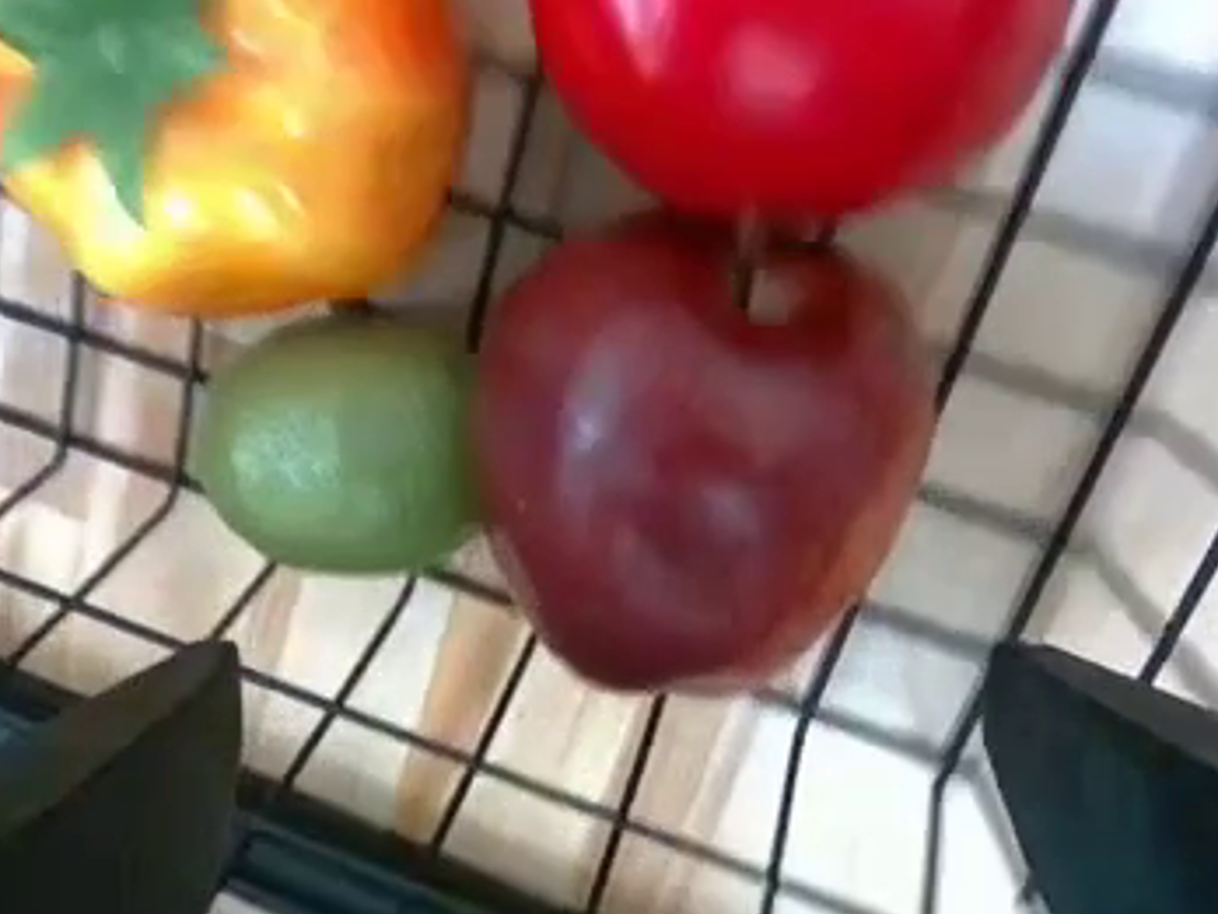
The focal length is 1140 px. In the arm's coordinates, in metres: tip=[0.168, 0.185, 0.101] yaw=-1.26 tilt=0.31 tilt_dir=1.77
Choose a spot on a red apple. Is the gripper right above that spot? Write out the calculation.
Red apple: at (705, 428)
Going straight down, the gripper lands at: (700, 527)
Offset right in the image ≈ -0.001 m
Offset up in the image ≈ 0.014 m
Image right, in the arm's axes = (cos(yaw), sin(yaw)) = (cos(-1.26), sin(-1.26)) = (0.306, -0.952)
Image up, in the arm's axes = (-sin(yaw), cos(yaw)) = (0.952, 0.306)
Move = offset right * image right + offset up * image up = -0.001 * (0.306, -0.952) + 0.014 * (0.952, 0.306) = (0.013, 0.005) m
New position = tip + move = (0.168, 0.185) + (0.013, 0.005) = (0.181, 0.190) m
Length of the move = sqrt(0.013^2 + 0.005^2) = 0.014 m
Lined up (within 0.02 m)? 0.014 < 0.02, so yes
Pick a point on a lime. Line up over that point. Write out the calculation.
Lime: at (334, 432)
Going straight down, the gripper lands at: (700, 527)
Offset right in the image ≈ -0.063 m
Offset up in the image ≈ 0.004 m
Image right, in the arm's axes = (cos(yaw), sin(yaw)) = (cos(-1.26), sin(-1.26)) = (0.306, -0.952)
Image up, in the arm's axes = (-sin(yaw), cos(yaw)) = (0.952, 0.306)
Move = offset right * image right + offset up * image up = -0.063 * (0.306, -0.952) + 0.004 * (0.952, 0.306) = (-0.015, 0.061) m
New position = tip + move = (0.168, 0.185) + (-0.015, 0.061) = (0.153, 0.246) m
Length of the move = sqrt((-0.015)^2 + 0.061^2) = 0.063 m
Already lined up (within 0.02 m)? 0.063 >= 0.02, so no
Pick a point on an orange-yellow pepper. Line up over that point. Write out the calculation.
Orange-yellow pepper: at (208, 29)
Going straight down, the gripper lands at: (700, 527)
Offset right in the image ≈ -0.066 m
Offset up in the image ≈ 0.064 m
Image right, in the arm's axes = (cos(yaw), sin(yaw)) = (cos(-1.26), sin(-1.26)) = (0.306, -0.952)
Image up, in the arm's axes = (-sin(yaw), cos(yaw)) = (0.952, 0.306)
Move = offset right * image right + offset up * image up = -0.066 * (0.306, -0.952) + 0.064 * (0.952, 0.306) = (0.041, 0.082) m
New position = tip + move = (0.168, 0.185) + (0.041, 0.082) = (0.209, 0.267) m
Length of the move = sqrt(0.041^2 + 0.082^2) = 0.092 m
Already lined up (within 0.02 m)? 0.092 >= 0.02, so no
